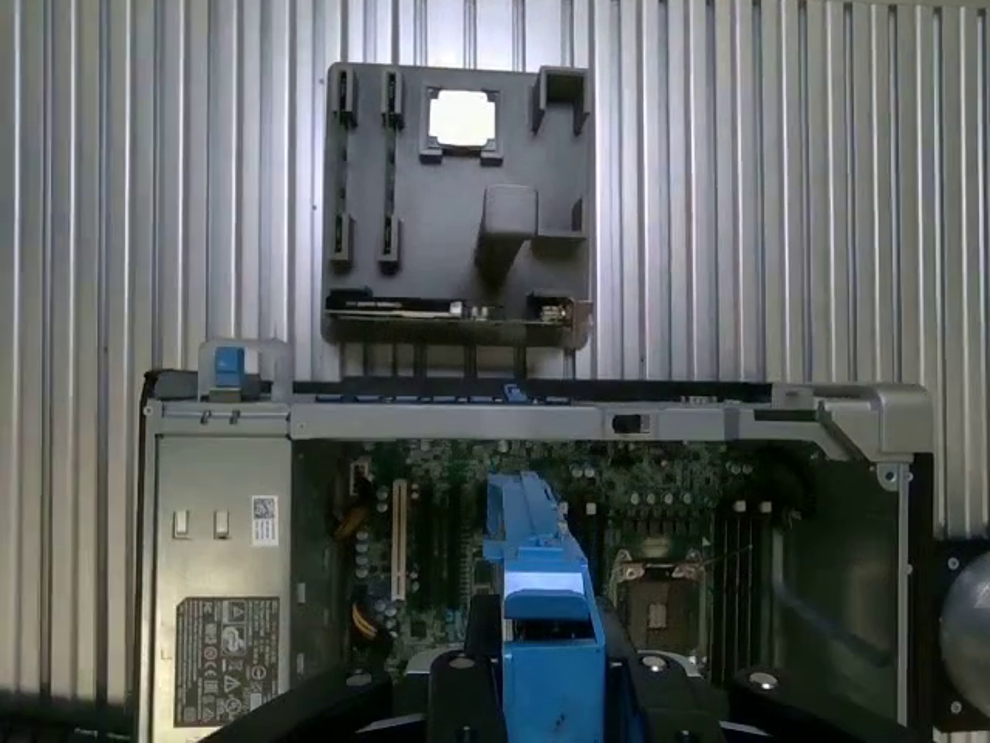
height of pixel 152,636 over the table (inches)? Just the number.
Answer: 5.8
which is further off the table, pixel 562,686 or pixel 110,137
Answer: pixel 562,686
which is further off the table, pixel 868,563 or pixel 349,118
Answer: pixel 868,563
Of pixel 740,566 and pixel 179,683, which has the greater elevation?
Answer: pixel 179,683
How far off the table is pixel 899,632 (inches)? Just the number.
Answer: 5.8
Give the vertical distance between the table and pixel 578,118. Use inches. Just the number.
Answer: 0.7
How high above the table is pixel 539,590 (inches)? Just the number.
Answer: 13.8
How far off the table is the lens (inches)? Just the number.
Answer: 18.4
